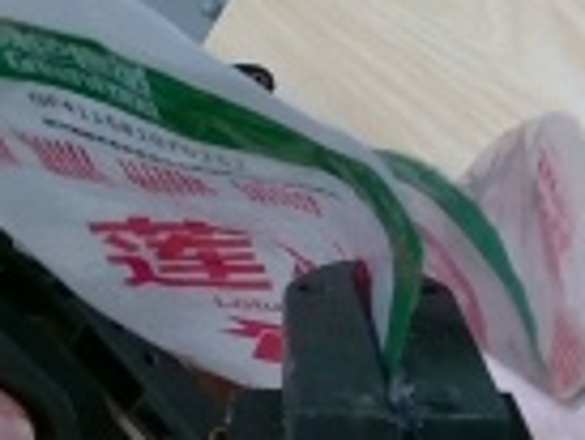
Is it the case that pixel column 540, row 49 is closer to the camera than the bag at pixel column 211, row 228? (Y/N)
N
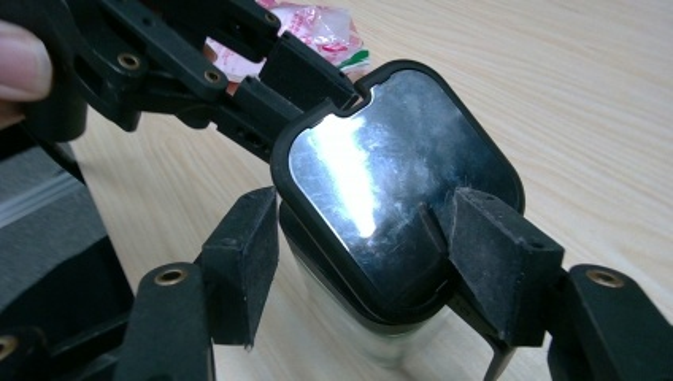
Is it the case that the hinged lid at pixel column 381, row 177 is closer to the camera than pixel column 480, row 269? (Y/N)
N
